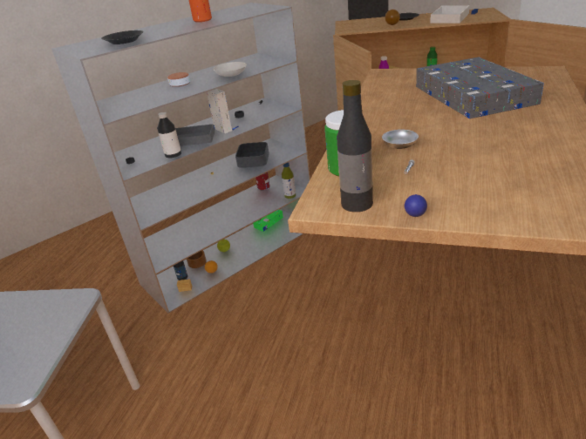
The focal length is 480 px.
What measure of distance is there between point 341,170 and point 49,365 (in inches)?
38.90

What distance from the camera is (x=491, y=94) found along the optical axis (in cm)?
115.6

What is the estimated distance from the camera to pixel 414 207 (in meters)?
0.818

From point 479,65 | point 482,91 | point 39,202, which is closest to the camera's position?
point 482,91

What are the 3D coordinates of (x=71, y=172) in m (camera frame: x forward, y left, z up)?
(2.700, 1.218, 0.258)

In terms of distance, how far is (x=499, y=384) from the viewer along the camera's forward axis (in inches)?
63.30

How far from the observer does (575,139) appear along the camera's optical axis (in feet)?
3.354

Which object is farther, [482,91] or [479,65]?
[479,65]

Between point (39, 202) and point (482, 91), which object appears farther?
point (39, 202)

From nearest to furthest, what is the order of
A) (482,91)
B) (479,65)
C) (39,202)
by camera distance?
(482,91)
(479,65)
(39,202)

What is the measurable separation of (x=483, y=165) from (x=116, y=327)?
168.6 cm

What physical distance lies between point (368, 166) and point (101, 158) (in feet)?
4.343

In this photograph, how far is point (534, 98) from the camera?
1.194 meters

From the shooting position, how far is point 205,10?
1839 mm

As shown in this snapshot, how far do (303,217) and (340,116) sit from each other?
0.232 meters

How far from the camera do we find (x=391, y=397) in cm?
161.8

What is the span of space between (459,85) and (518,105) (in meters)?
0.156

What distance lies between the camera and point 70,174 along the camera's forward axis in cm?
269.7

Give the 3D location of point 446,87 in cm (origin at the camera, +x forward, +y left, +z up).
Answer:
(124.6, -40.5, 34.8)

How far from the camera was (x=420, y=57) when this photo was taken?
102.53 inches

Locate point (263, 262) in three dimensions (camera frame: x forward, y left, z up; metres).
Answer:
(2.332, 0.140, -0.209)

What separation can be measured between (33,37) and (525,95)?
224.4 centimetres
